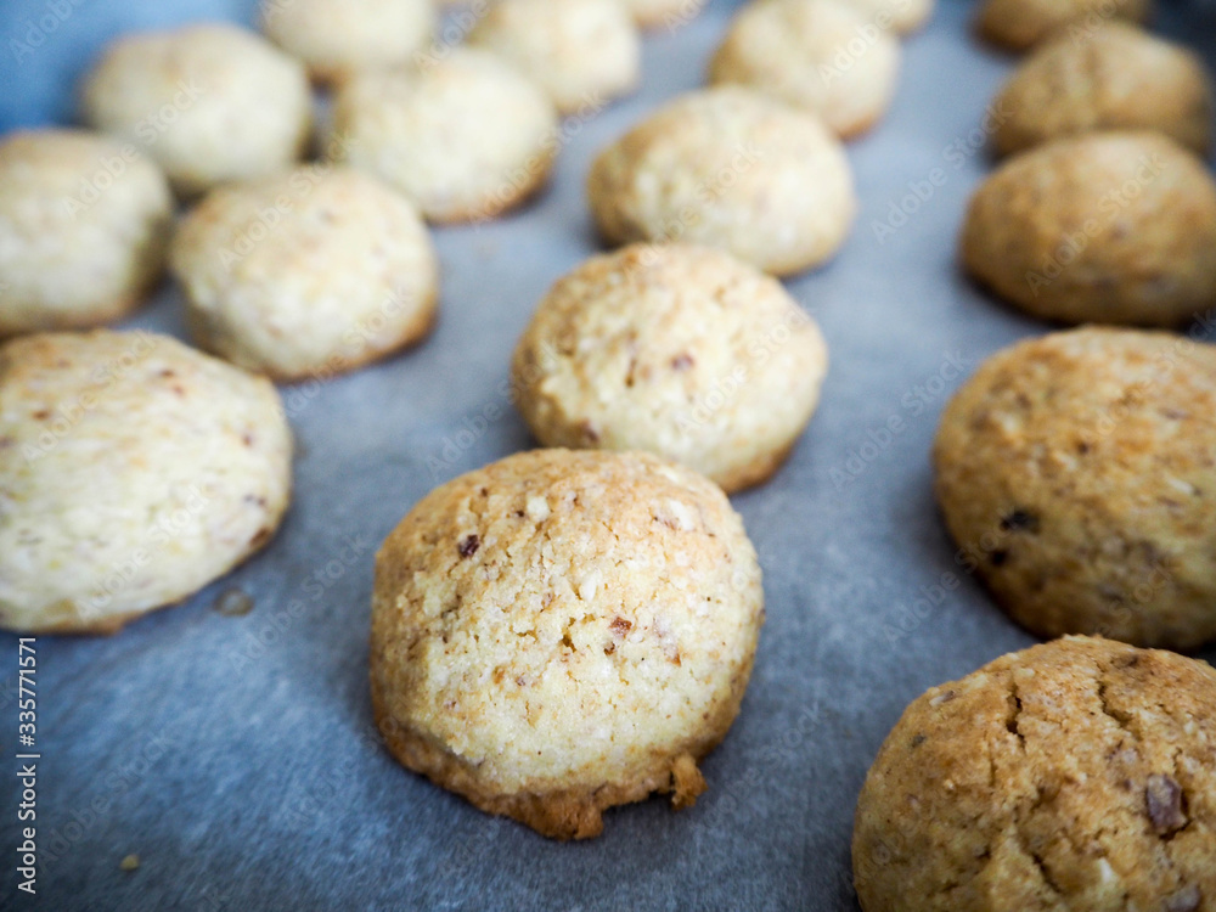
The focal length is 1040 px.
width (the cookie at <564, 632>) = 4 centimetres
